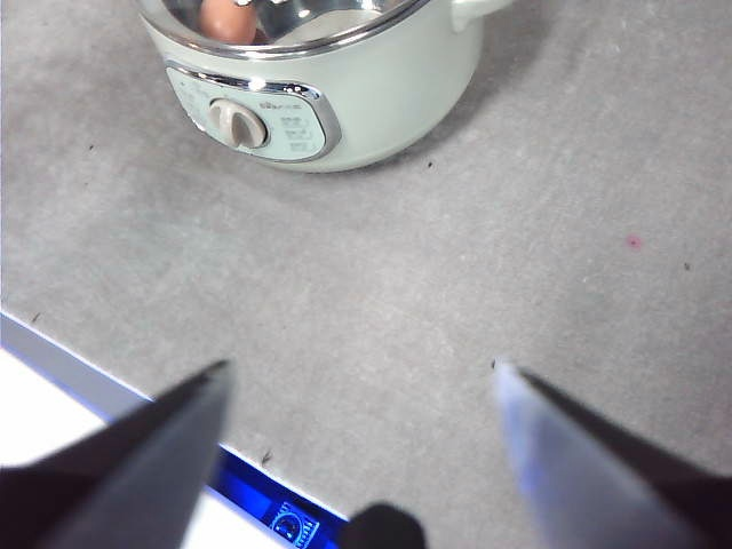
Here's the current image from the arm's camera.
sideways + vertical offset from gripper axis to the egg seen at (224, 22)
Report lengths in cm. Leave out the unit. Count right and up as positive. (-11.1, 10.7)
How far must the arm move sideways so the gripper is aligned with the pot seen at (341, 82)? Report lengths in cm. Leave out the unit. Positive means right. -2.0
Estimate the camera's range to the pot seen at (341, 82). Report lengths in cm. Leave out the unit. 31.2
